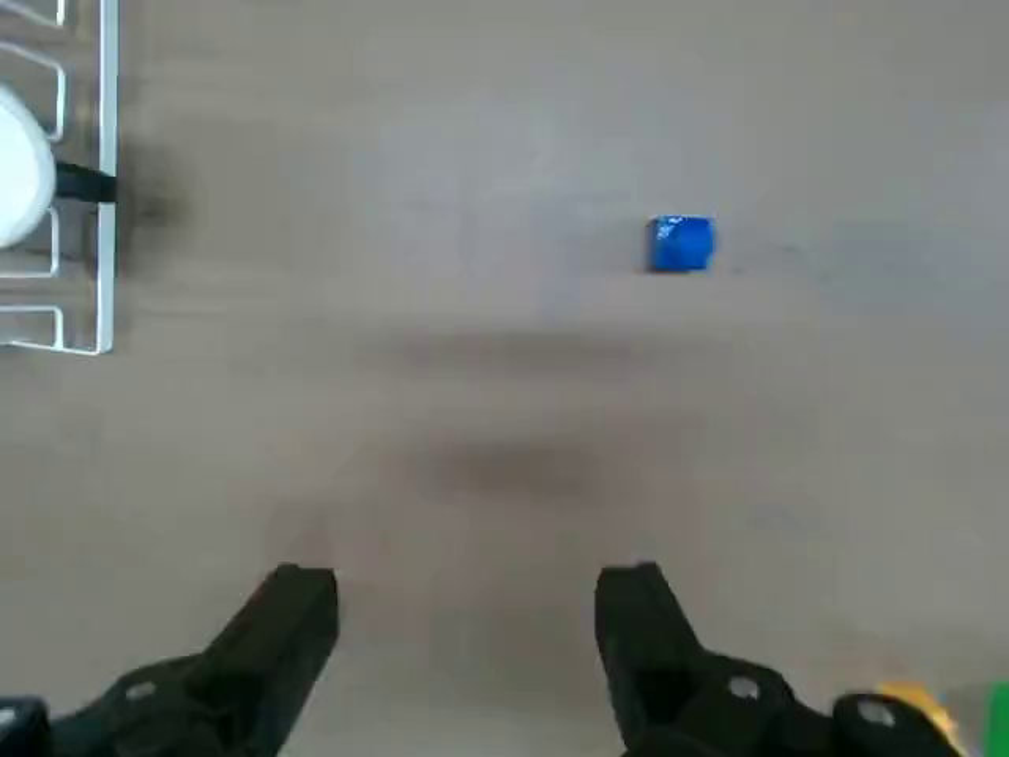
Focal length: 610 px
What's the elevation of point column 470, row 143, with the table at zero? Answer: 0.0 inches
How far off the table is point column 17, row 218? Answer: 4.4 inches
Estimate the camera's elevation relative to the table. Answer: 16.2 inches
